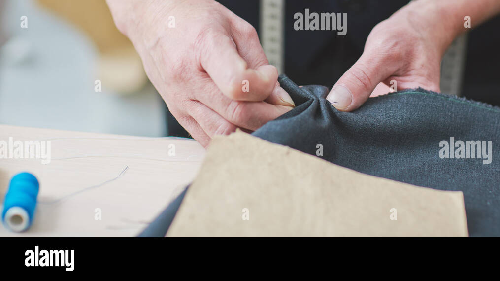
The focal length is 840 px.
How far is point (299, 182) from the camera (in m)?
0.506
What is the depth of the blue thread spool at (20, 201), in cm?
52.4
